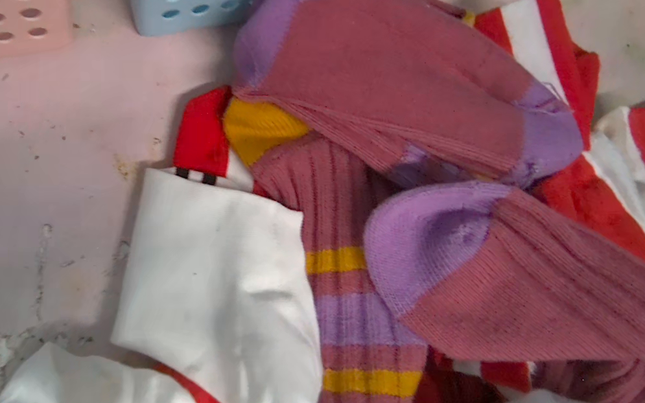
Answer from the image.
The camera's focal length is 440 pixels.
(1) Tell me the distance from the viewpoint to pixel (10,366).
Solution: Around 163 mm.
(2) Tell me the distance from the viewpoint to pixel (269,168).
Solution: Around 207 mm.
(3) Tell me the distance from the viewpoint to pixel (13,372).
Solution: Around 164 mm.
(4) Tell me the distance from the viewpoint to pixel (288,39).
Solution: Around 188 mm.
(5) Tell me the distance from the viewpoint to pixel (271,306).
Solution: Around 183 mm.
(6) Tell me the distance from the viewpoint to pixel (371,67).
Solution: Around 202 mm.
